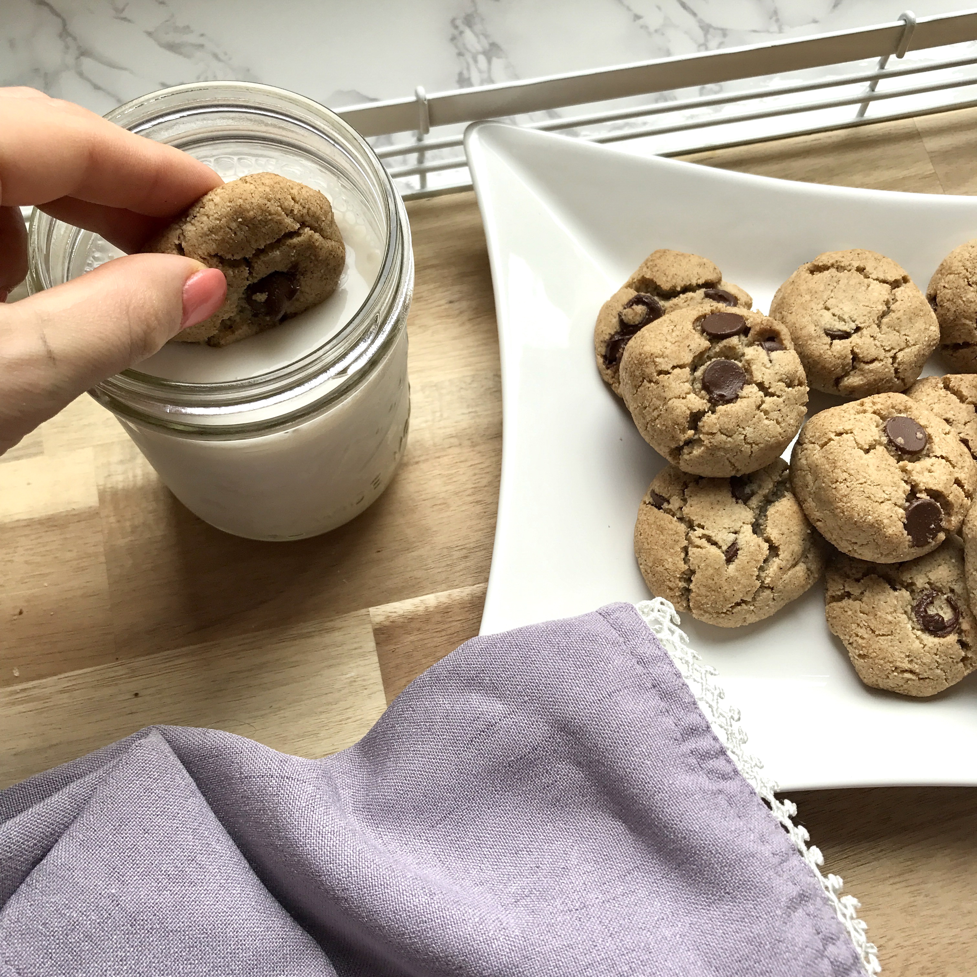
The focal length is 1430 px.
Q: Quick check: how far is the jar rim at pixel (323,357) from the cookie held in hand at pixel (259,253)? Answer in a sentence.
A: They're about 2.8 cm apart.
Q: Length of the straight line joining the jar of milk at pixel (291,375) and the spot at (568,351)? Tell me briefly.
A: Somewhere around 11.2 cm.
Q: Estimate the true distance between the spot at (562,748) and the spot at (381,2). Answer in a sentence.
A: They're about 26.1 cm apart.
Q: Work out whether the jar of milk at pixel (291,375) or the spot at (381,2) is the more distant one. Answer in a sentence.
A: The spot at (381,2) is the more distant one.
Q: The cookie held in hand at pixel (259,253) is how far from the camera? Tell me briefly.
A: Approximately 32.1 cm.
